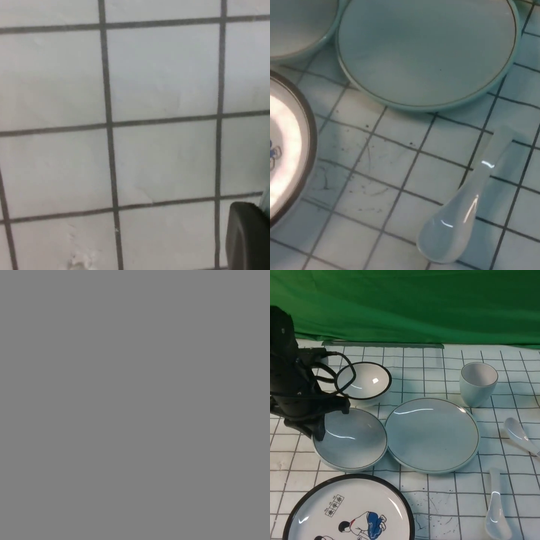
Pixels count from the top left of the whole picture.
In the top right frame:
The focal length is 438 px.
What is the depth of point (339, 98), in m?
0.43
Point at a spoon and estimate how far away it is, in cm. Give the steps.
Location: (465, 201)
Opposite edges: (431, 261), (503, 127)
Span in pixels = √((503 − 431)² + (261 − 127)²) = 152 px
Real span ≈ 13.6 cm
Distance from the camera = focal length × real span / span in pixels = 438 × 13.6 / 152 = 39.2 cm
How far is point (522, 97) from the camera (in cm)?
42.3
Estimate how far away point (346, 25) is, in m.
0.45
